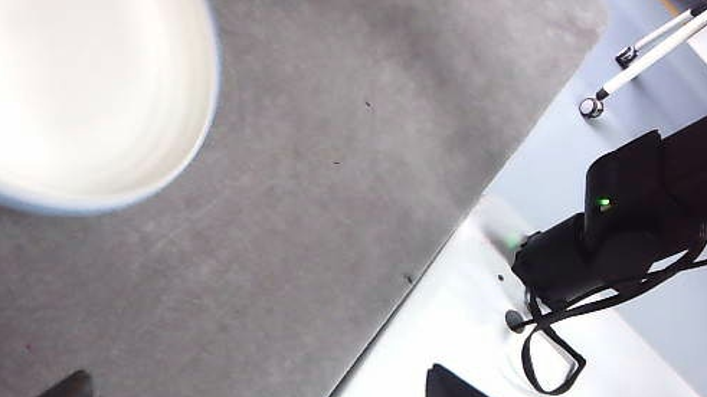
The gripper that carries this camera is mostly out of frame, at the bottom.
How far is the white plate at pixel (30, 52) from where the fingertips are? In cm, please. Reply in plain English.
Straight-line range from the fingertips to the white plate: 28.0 cm.
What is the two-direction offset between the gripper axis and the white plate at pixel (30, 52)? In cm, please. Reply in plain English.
To center the white plate at pixel (30, 52) on the tool axis, the gripper moves 12.2 cm left and 3.8 cm up.
